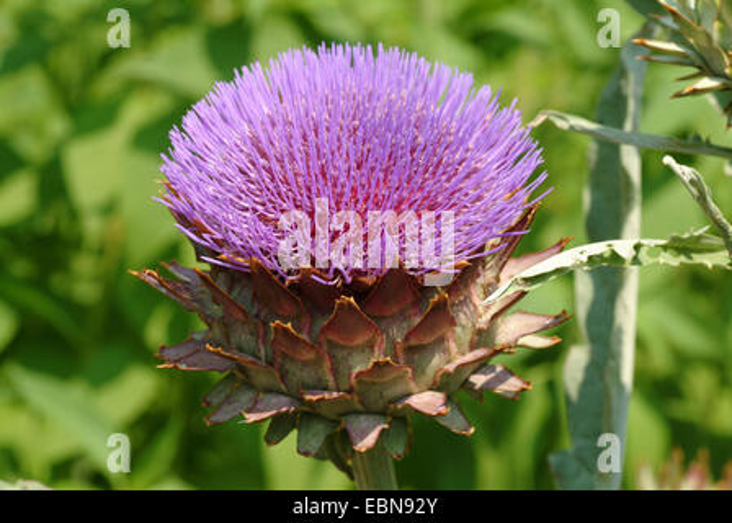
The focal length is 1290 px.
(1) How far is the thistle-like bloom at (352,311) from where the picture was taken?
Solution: 36.6 cm
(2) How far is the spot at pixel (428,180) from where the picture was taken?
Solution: 38.0 cm
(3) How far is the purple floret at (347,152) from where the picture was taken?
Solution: 38.5 cm
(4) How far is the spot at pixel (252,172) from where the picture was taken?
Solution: 38.7 cm
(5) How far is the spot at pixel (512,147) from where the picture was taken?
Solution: 39.1 cm
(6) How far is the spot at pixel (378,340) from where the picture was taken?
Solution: 37.3 cm
